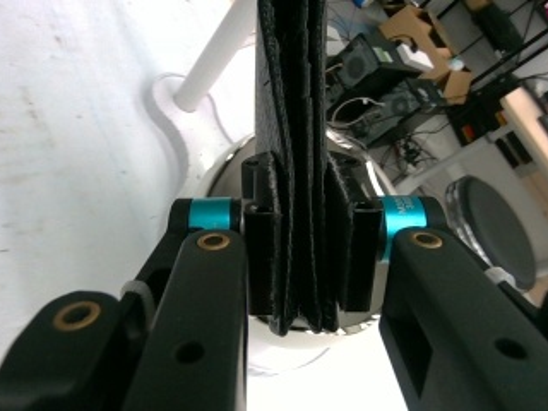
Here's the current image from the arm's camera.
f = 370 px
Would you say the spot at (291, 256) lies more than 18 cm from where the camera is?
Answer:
no
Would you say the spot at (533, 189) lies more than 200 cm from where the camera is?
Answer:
no
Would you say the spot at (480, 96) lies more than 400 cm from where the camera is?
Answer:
no
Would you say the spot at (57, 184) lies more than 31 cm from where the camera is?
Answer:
no
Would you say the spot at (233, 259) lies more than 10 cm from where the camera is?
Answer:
no
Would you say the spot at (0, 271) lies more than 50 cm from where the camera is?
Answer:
no
